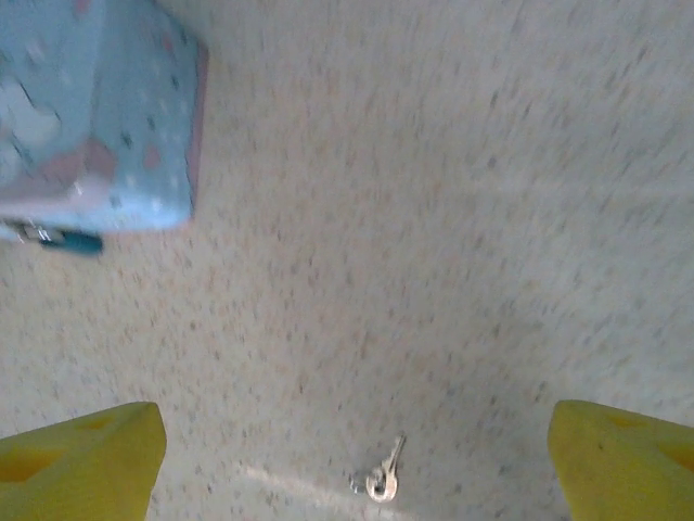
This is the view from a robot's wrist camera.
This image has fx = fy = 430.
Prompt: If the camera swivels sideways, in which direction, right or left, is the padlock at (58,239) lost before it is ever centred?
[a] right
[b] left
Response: a

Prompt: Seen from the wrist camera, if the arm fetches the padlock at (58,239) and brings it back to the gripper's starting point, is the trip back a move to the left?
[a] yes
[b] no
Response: b

